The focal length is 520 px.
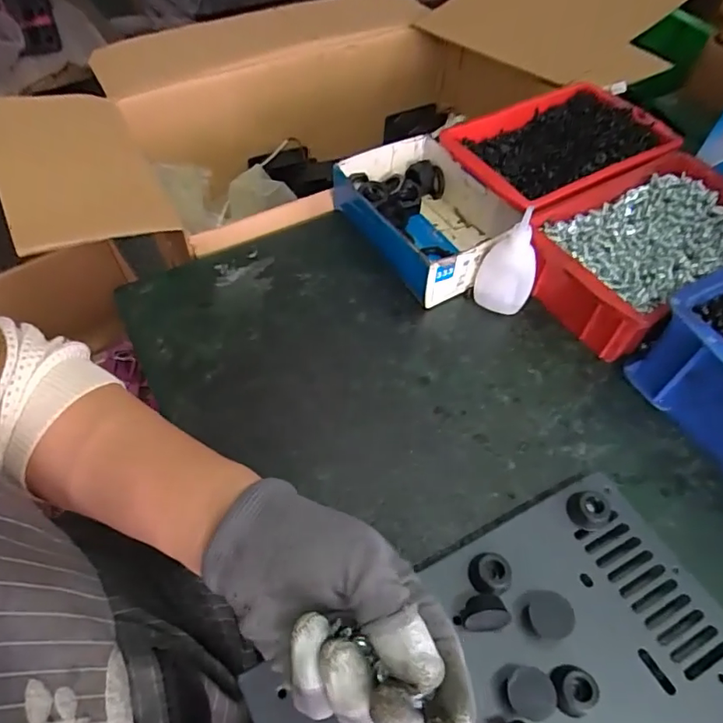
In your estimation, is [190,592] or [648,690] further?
[190,592]

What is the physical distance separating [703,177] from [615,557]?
360 millimetres

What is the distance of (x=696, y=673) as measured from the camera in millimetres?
285

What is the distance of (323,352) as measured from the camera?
0.426 metres

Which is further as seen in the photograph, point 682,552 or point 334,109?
point 334,109

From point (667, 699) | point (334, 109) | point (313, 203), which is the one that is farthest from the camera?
point (334, 109)

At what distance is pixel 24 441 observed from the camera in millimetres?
280

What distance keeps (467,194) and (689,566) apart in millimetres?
363

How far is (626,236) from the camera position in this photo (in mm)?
469

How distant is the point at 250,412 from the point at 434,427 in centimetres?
14.0

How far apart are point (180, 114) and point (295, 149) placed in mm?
163

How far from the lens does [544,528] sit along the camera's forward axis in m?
0.334

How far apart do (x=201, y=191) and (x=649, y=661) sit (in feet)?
2.258

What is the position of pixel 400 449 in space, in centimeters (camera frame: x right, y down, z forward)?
(2.8, 6.5, 37.6)

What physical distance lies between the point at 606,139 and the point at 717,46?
257 millimetres

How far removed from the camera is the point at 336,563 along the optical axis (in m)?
0.217

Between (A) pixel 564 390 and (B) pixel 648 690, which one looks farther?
(A) pixel 564 390

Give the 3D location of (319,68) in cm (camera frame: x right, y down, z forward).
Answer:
(-5.7, -38.6, 72.2)

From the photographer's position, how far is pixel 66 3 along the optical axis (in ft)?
6.990

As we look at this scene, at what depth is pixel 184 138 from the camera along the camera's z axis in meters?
0.694

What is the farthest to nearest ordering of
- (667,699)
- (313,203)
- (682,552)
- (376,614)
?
(313,203) → (682,552) → (667,699) → (376,614)

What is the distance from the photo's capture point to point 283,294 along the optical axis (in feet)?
1.532

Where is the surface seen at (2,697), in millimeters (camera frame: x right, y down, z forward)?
(-139, 130, 184)
